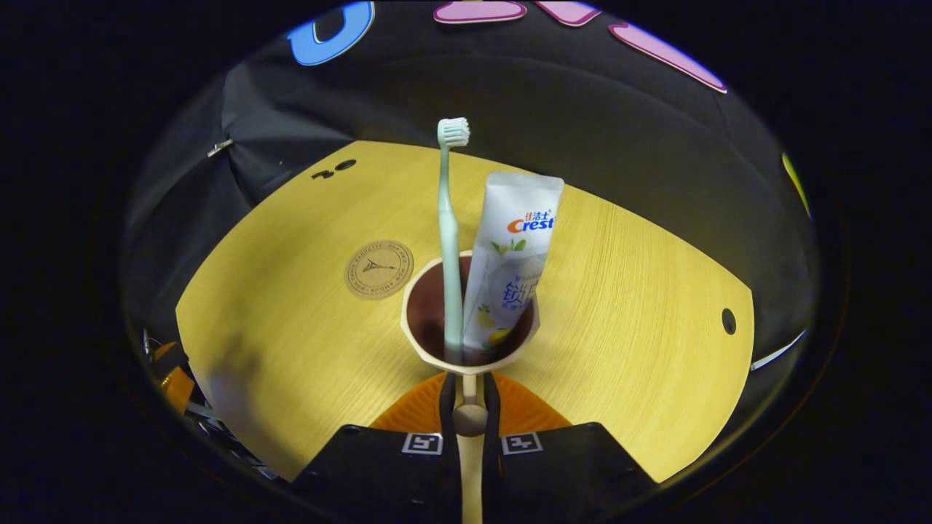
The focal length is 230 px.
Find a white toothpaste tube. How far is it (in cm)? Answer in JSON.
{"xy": [522, 195], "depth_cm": 8.5}
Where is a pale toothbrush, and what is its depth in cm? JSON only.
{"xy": [451, 126], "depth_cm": 10.4}
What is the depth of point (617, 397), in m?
0.162
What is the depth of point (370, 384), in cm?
18.6
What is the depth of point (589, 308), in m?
0.225
